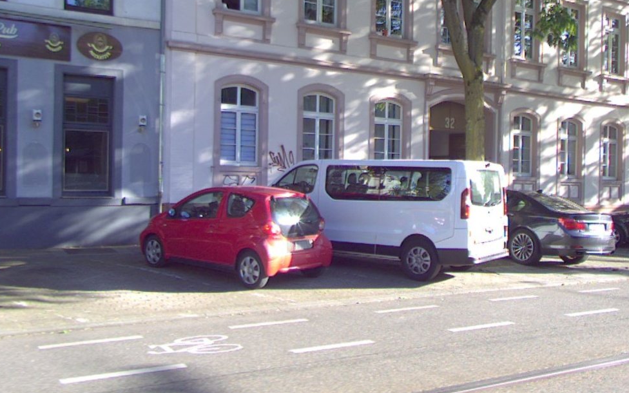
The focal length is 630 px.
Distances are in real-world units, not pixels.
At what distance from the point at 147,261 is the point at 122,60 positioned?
5.23 m

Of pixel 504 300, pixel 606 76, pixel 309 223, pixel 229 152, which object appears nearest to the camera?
pixel 504 300

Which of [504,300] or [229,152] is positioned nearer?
[504,300]

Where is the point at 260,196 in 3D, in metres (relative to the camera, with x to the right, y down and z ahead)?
(-0.81, -0.01, 9.60)

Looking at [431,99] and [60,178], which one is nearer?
[60,178]

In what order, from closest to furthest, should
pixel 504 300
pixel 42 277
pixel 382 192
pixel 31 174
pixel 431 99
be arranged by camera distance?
pixel 504 300 → pixel 42 277 → pixel 382 192 → pixel 31 174 → pixel 431 99

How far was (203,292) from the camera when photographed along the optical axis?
8.63 meters

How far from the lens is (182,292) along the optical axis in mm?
8493

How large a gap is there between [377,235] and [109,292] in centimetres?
464

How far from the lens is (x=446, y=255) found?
10.3 metres

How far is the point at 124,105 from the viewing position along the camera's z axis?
45.5 ft

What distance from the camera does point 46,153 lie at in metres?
13.1

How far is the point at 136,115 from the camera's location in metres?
13.8

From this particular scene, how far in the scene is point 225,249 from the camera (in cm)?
979

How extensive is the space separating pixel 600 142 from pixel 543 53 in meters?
4.76

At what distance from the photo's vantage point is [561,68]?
21.0 m

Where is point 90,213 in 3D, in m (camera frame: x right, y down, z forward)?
(-4.77, 0.35, 13.54)

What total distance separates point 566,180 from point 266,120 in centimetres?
1131

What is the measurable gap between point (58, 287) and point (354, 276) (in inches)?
170

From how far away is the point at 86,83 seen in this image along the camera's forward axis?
13568mm

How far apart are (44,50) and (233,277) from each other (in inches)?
268

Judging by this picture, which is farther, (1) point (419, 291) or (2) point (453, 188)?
(2) point (453, 188)

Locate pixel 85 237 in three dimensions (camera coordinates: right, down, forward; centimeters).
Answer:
(-488, 83, 1353)
